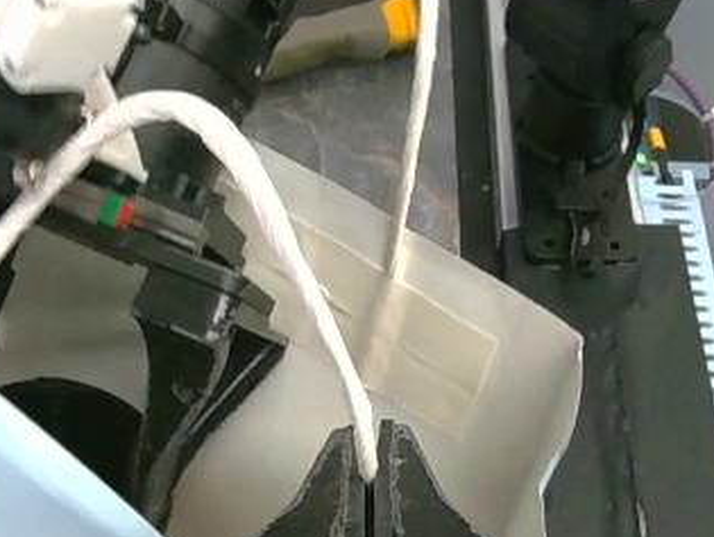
> Which of these two is further from the camera: the spot at pixel 590,467, the spot at pixel 488,19?
The spot at pixel 488,19
> Of the spot at pixel 633,1 and the spot at pixel 440,499, which one is farther from the camera?
The spot at pixel 633,1
> The spot at pixel 327,94 nearer to the lens than the spot at pixel 604,436? Reply YES or NO.
NO
> How far away does the spot at pixel 164,259 sit from the point where this was shot, in centimeters? Roughly is fine.
20 cm
> What's the length of the vector from the spot at pixel 327,94 to the spot at pixel 440,499, in centimeters? Roughly is fine.
53 cm
